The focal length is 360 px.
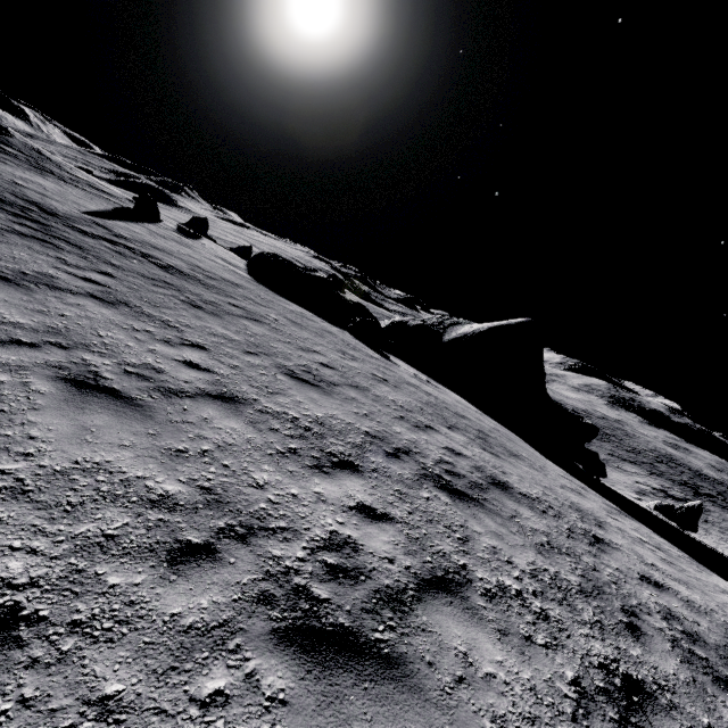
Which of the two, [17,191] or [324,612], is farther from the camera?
[17,191]

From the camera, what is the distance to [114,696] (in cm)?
210

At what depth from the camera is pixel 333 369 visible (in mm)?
10211

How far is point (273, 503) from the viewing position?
4.15 meters

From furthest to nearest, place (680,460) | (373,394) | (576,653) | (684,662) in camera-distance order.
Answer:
(680,460), (373,394), (684,662), (576,653)

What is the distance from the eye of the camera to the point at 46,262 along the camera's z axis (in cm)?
825

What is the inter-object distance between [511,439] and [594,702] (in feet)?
36.4

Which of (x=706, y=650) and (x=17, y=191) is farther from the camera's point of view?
(x=17, y=191)

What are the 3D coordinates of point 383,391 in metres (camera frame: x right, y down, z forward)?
(0.57, 0.79, 10.38)

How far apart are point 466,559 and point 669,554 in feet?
27.8

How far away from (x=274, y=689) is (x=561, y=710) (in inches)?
105

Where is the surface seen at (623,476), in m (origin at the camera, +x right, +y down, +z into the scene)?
(30.17, 13.01, 42.25)

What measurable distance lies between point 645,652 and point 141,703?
572 centimetres

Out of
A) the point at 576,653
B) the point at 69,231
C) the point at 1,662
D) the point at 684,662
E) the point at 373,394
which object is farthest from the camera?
the point at 69,231

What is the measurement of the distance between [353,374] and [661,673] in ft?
26.5

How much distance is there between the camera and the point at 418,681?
2936mm

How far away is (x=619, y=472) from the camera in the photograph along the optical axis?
42.8 metres

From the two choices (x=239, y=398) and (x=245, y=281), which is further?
(x=245, y=281)

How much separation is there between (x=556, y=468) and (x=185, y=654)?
14.2 metres

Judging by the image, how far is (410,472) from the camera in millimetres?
6453

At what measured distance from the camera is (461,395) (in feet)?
65.6

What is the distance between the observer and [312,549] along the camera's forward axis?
148 inches

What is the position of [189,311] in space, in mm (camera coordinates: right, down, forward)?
(-4520, -1369, 9422)
